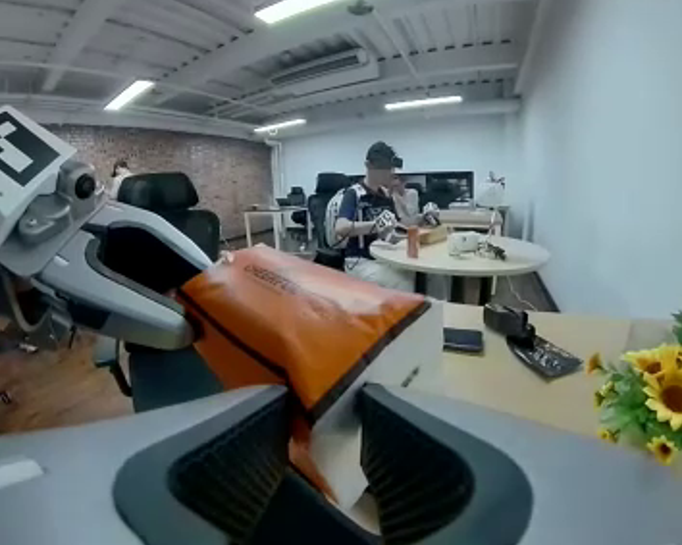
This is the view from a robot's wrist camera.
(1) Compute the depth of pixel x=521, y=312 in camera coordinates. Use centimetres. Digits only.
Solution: 60.1
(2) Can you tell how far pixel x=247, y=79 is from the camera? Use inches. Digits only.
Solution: 146.7
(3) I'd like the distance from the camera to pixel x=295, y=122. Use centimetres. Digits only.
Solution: 488.2
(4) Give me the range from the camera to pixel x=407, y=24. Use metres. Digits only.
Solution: 2.574
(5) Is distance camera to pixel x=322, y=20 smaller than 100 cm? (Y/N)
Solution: N.
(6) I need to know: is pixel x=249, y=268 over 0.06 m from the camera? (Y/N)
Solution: Y.
